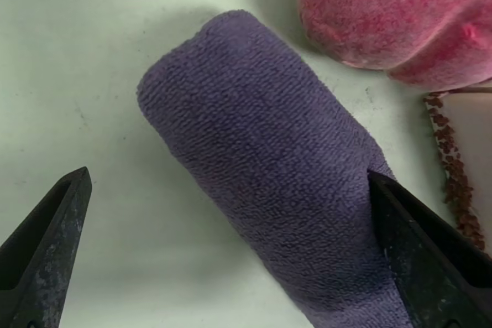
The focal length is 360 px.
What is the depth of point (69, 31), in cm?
13.3
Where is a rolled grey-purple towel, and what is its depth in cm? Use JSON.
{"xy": [272, 173], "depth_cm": 9.9}
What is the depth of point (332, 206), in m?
0.101
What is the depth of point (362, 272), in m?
0.107
